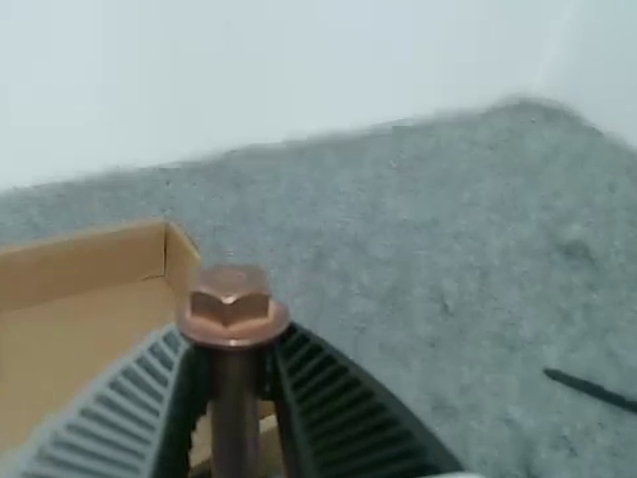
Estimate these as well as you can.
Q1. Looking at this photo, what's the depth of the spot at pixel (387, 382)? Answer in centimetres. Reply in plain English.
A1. The depth is 32.2 cm.

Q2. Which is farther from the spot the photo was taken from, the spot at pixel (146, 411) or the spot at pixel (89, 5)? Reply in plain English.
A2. The spot at pixel (89, 5) is farther.

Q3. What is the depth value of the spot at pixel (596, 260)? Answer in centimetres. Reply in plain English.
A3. It's about 44.9 cm away.

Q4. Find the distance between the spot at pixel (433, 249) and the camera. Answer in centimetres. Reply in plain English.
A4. 43.0 cm from the camera.

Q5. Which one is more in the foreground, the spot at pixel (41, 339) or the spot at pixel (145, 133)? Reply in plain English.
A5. The spot at pixel (41, 339), by the look of it.

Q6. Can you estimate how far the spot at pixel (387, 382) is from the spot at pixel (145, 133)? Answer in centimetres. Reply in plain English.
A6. approx 26.2 cm

